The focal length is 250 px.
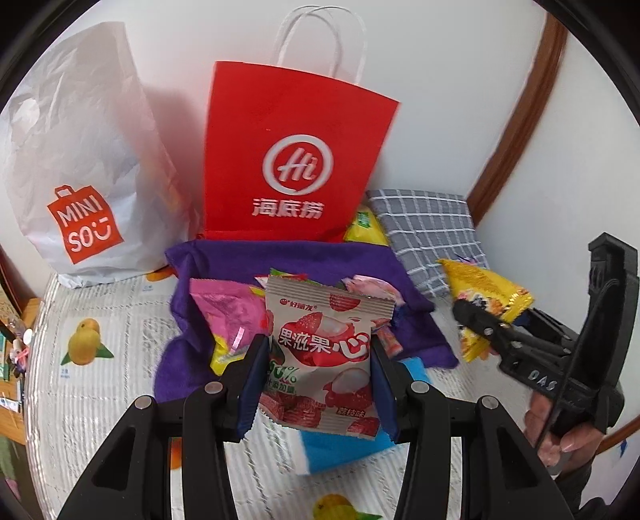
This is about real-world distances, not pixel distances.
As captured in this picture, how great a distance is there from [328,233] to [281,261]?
3.39 inches

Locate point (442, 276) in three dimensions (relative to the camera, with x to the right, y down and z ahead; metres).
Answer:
(0.242, -0.002, 0.422)

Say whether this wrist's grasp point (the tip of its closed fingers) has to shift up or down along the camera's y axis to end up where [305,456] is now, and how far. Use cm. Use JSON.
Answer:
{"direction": "down", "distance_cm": 10.9}

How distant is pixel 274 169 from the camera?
0.895 feet

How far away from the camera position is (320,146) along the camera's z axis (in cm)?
26.5

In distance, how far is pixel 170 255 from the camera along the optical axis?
11.00 inches

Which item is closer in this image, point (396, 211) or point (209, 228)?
point (209, 228)

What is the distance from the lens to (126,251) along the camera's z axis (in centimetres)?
23.3

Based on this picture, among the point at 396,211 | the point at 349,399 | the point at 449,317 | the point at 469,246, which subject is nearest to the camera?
the point at 349,399

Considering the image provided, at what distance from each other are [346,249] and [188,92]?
1.152 ft

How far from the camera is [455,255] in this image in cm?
49.4

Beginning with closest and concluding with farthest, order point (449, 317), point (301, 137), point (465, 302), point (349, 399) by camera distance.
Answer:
point (349, 399) < point (465, 302) < point (301, 137) < point (449, 317)

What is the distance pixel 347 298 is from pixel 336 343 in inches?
0.89

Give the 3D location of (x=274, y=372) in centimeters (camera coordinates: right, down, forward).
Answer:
(-1.8, 4.2, 10.3)

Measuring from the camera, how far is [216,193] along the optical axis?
273 millimetres

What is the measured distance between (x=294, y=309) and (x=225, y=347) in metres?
0.154

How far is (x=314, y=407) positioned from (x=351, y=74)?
42.4 cm

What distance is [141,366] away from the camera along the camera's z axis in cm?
21.0

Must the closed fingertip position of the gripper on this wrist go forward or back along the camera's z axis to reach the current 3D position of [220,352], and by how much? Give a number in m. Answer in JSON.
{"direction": "forward", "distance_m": 0.095}

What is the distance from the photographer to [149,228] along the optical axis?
0.239m

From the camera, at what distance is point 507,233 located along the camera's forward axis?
53.7 cm

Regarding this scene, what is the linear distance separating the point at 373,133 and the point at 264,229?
0.201m

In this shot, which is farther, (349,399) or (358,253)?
(358,253)

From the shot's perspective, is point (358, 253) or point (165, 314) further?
point (358, 253)

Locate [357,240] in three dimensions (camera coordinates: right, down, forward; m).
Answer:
(0.074, -0.065, 0.425)

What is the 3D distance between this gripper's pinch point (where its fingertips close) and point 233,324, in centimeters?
13.1

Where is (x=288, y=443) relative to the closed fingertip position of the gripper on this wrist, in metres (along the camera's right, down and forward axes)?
(-0.027, 0.132, 0.076)
